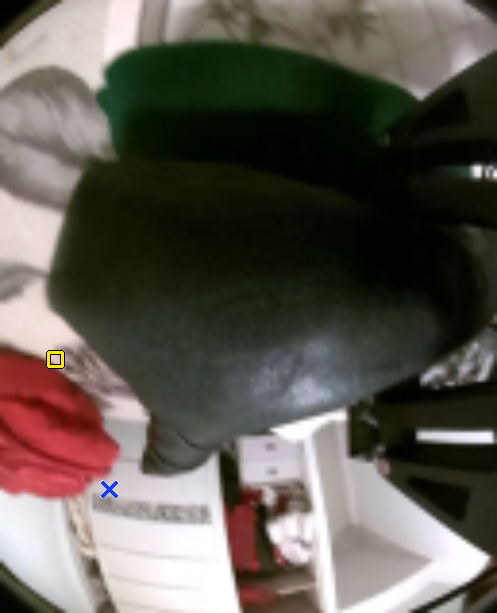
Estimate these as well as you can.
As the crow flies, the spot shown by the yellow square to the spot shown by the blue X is one hundred fifty-seven centimetres.
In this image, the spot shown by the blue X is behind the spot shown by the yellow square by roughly seventy-six centimetres.
